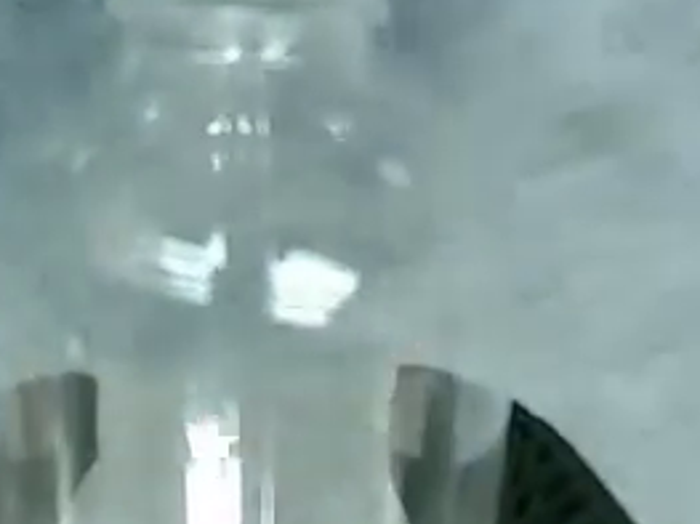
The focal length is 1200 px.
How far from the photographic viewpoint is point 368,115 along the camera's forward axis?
11.3 centimetres

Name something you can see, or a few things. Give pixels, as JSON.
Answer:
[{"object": "uncapped clear bottle", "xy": [240, 73]}]

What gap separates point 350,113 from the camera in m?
0.112

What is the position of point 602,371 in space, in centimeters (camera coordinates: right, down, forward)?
(2.8, 1.2, 13.7)

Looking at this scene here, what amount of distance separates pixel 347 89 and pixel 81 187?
3.1 cm

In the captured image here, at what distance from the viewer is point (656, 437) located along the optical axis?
0.464 ft

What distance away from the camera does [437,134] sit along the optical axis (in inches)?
4.70

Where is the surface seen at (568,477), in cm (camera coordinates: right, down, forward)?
(1.9, 1.9, 10.9)

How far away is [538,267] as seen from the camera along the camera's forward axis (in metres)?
0.130

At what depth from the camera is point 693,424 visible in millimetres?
140

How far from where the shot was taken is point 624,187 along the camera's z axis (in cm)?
12.4

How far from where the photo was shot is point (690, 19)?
0.113 metres
